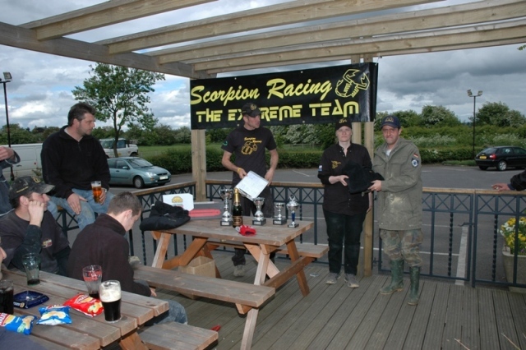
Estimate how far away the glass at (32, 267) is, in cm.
196.1
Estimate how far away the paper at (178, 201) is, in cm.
375.0
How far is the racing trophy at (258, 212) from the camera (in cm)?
348.5
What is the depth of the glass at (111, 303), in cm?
161.6
